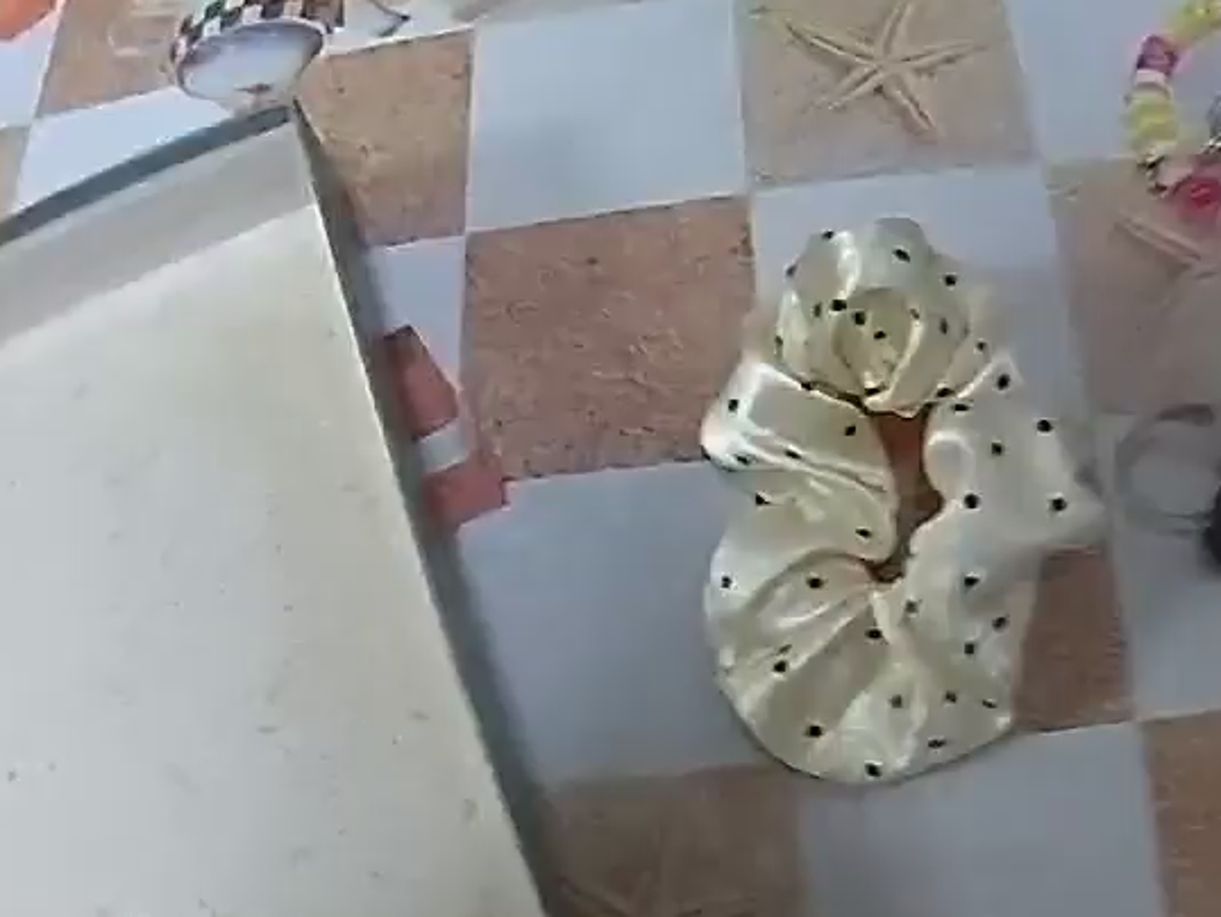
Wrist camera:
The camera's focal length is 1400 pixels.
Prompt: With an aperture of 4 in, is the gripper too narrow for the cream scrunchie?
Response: no

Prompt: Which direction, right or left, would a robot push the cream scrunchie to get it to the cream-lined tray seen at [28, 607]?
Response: left

